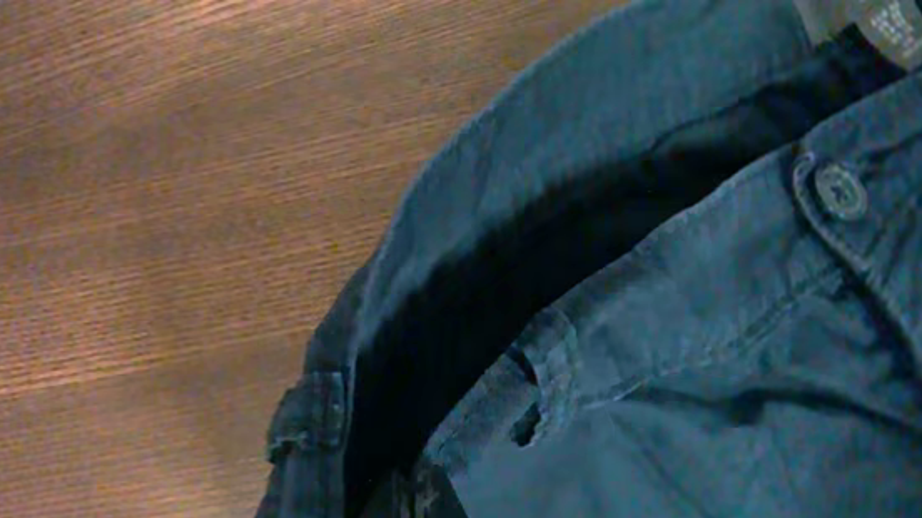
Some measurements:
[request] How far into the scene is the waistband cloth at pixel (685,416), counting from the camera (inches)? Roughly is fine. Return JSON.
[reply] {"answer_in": 7}
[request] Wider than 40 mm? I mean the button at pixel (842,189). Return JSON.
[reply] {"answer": false}
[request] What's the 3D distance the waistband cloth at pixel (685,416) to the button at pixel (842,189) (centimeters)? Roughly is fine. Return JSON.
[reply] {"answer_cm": 9}
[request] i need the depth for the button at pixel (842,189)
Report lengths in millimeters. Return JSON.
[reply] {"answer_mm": 174}
